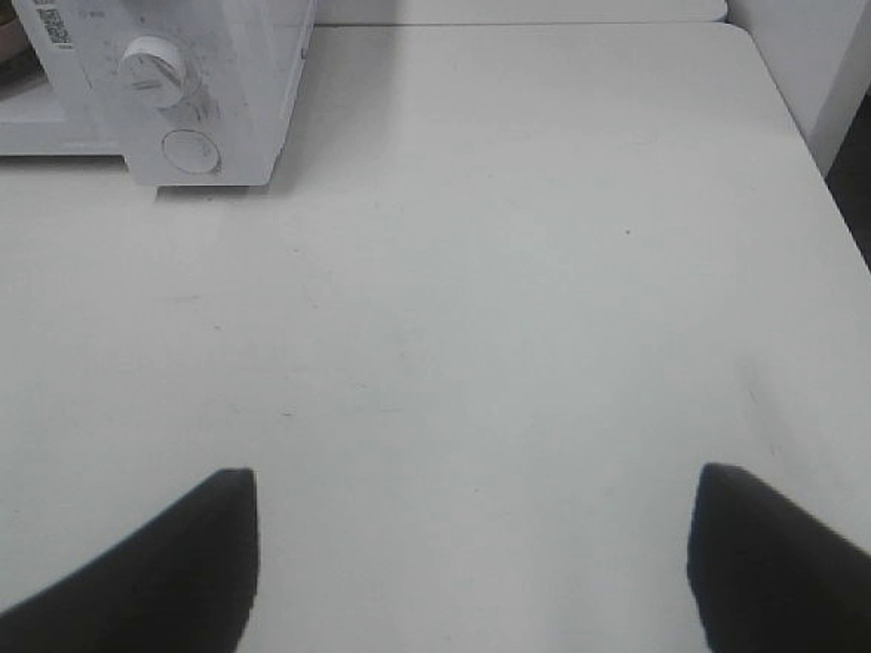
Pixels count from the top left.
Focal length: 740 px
Query: Which side of the image is free of the microwave @ 180,88, left or right?
Result: right
Query: Suppose you stand behind the camera facing the same way. Which shoulder, left or right, is the microwave @ 180,88 closer to?
Result: left
